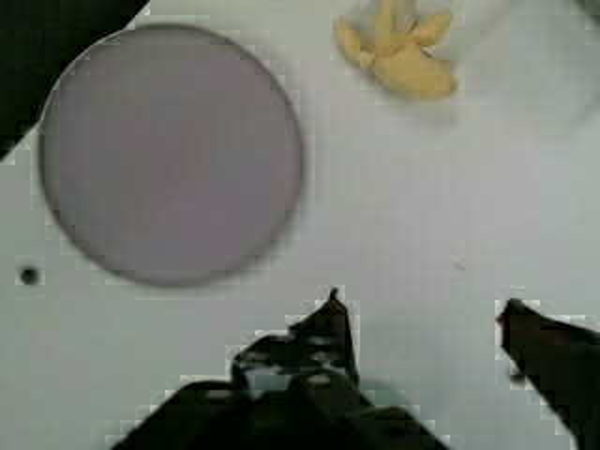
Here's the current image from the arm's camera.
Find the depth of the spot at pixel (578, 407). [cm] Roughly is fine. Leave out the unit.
13
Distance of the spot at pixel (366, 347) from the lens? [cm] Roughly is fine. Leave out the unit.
53
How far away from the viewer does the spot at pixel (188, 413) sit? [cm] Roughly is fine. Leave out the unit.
10
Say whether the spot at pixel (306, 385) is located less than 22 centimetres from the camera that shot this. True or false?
true
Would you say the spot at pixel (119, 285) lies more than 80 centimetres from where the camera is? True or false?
false
